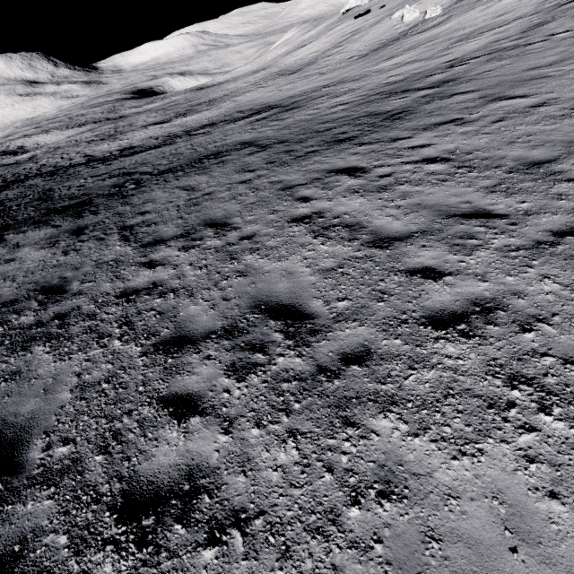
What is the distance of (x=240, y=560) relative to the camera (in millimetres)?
2441

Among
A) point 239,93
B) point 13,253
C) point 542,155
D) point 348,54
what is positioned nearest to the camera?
point 542,155

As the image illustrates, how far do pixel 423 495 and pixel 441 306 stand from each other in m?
2.39

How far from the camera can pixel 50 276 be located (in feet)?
24.0

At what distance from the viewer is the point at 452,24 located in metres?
23.5

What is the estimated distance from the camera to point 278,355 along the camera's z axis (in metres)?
3.97

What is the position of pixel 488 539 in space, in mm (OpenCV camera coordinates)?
(1592, 1996, 2270)

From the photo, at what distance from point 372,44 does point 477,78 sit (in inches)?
1093

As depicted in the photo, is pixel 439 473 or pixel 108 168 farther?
pixel 108 168

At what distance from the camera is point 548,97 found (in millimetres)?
8750

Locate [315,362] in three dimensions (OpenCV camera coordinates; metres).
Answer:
(0.37, 0.99, 3.76)

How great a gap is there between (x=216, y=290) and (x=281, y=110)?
1998cm

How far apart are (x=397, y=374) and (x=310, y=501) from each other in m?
1.64

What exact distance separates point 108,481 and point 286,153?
1125cm

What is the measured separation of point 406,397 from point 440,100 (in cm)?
1276

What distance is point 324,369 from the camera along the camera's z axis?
3.67m

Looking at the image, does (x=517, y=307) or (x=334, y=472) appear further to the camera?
(x=517, y=307)

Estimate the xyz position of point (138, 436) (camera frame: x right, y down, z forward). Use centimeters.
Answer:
(-180, 181, 348)

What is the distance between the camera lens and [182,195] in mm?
10414

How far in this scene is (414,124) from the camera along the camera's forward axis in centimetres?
1011

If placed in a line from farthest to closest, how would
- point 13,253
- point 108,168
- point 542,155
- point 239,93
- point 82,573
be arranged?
point 239,93, point 108,168, point 13,253, point 542,155, point 82,573

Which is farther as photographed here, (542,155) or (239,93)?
(239,93)

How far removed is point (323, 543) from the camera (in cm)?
243
